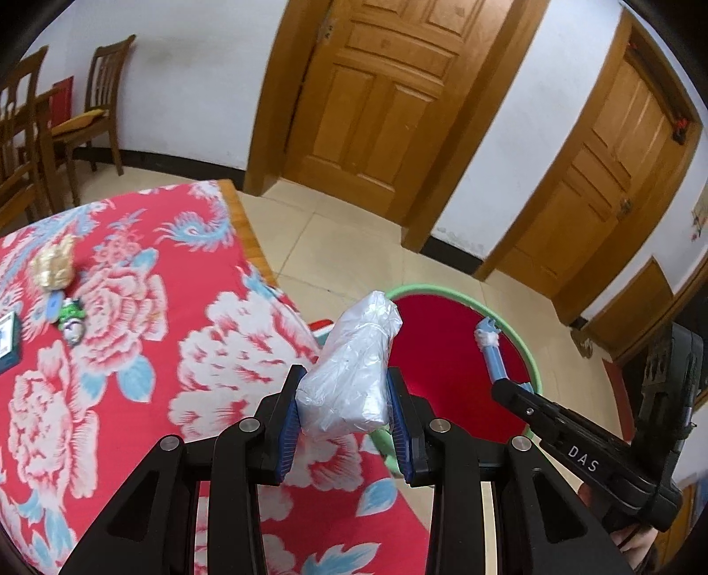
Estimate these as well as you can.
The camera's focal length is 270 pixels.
is pixel x=202, y=151 more distant from the lens than the bin near x=452, y=354
Answer: yes
Is pixel x=120, y=340 at less than 40cm from the camera?
Answer: yes
Which is closer: pixel x=570, y=257, the red floral cloth near x=133, y=354?
Answer: Closer: the red floral cloth near x=133, y=354
Does pixel x=353, y=406 sit beyond the 6.7cm mark from the camera?
Answer: yes
How far would I have to move to get from the bin near x=452, y=354 to the red floral cloth near x=133, y=354 in a straight line (centimeters)?
Answer: I get 42cm.
depth from camera for pixel x=362, y=274
Give it in centimeters.
Answer: Roughly 116cm from the viewpoint.
Give me the range from the camera to pixel x=405, y=339. Give it in centimeters.
Answer: Approximately 41cm.
Is pixel x=407, y=312 less than 80cm away from where the picture was taken?
Answer: yes
